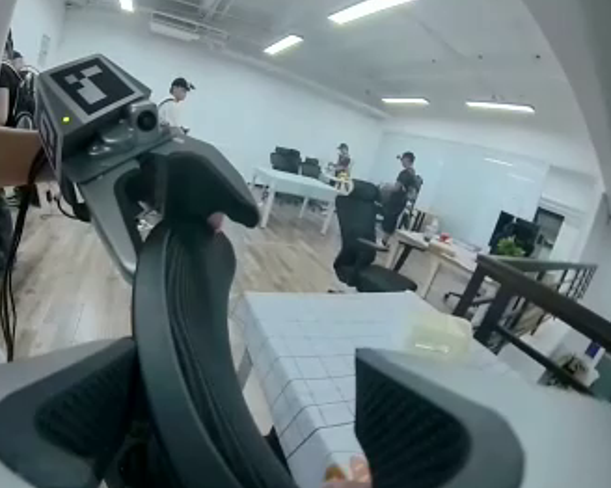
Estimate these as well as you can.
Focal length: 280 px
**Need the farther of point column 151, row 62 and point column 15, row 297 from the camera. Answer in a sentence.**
From the camera's viewpoint, the farther of point column 151, row 62 and point column 15, row 297 is point column 151, row 62.

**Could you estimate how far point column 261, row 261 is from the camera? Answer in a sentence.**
From the lens, point column 261, row 261 is about 2.76 meters away.

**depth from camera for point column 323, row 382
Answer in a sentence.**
As far as I can tell, point column 323, row 382 is 0.58 meters from the camera.

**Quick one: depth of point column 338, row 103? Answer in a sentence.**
The camera is separated from point column 338, row 103 by 5.71 meters.

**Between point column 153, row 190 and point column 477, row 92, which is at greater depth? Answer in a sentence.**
From the camera's viewpoint, the farther of point column 153, row 190 and point column 477, row 92 is point column 477, row 92.

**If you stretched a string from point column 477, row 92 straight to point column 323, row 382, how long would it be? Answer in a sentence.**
In the real scene, point column 477, row 92 and point column 323, row 382 are separated by 6.16 meters, point to point.

